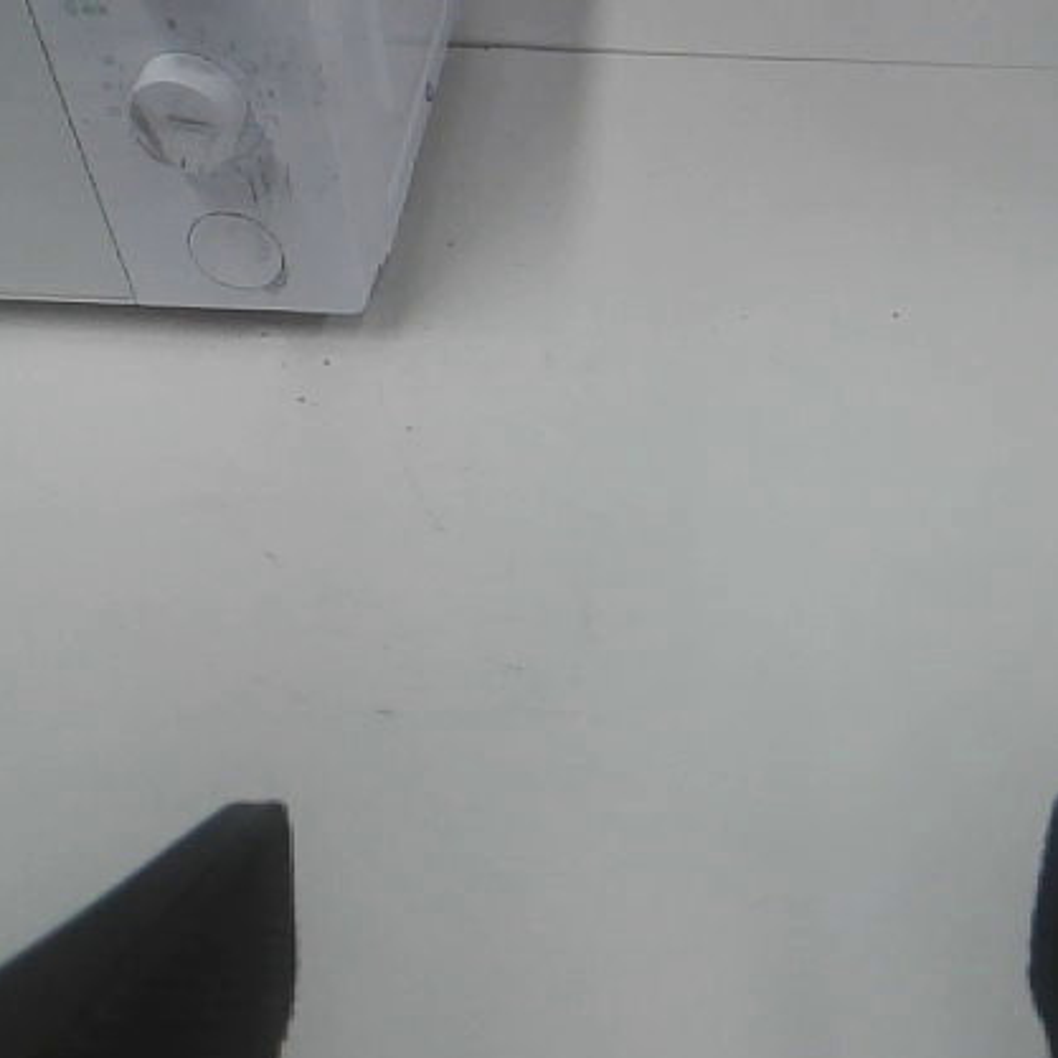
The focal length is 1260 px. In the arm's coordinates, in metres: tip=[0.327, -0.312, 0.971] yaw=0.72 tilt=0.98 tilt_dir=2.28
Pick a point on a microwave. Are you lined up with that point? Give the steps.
Microwave: pixel (138, 153)
Where the gripper would land, going straight down: below the picture
Error right in the picture ≈ -0.180 m
Error up in the picture ≈ 0.343 m
Picture right, in the arm's axes = (cos(yaw), sin(yaw)) = (cos(0.72), sin(0.72)) = (0.752, 0.659)
Picture up, in the arm's axes = (-sin(yaw), cos(yaw)) = (-0.659, 0.752)
Move = error right * picture right + error up * picture up = -0.180 * (0.752, 0.659) + 0.343 * (-0.659, 0.752) = (-0.361, 0.139) m
New position = tip + move = (0.327, -0.312) + (-0.361, 0.139) = (-0.034, -0.173) m
Distance to move = sqrt((-0.361)^2 + 0.139^2) = 0.387 m
Lined up (within 0.02 m)? 0.387 >= 0.02, so no
